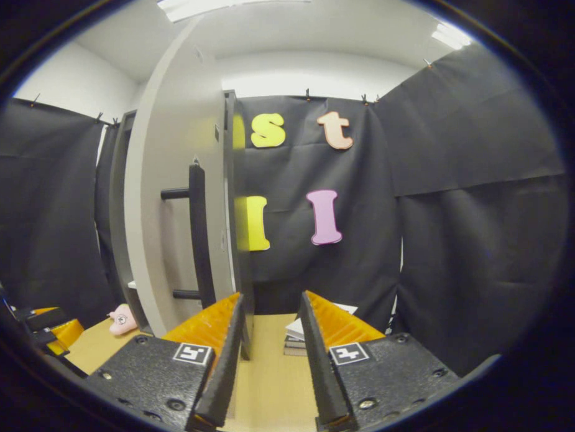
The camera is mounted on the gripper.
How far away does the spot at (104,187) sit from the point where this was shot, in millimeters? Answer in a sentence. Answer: The distance from the camera to the spot at (104,187) is 748 mm.
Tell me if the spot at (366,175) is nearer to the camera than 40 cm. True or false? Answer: False
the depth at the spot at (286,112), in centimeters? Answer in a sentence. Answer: The camera is separated from the spot at (286,112) by 106.1 cm.
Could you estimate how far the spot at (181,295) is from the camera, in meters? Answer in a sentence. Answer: The camera sees the spot at (181,295) at a depth of 0.150 m.
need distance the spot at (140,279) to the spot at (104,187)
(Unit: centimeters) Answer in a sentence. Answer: The vector from the spot at (140,279) to the spot at (104,187) has a length of 114.3 cm.
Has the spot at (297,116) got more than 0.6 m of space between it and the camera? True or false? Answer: True
